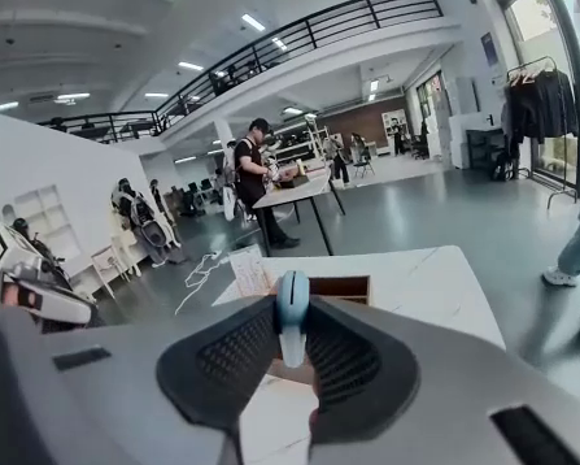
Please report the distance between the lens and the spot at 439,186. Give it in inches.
107.9 in
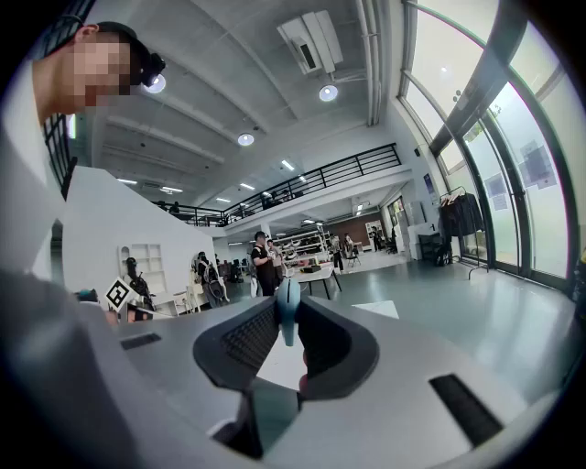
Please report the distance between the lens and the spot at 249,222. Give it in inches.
227.5 in
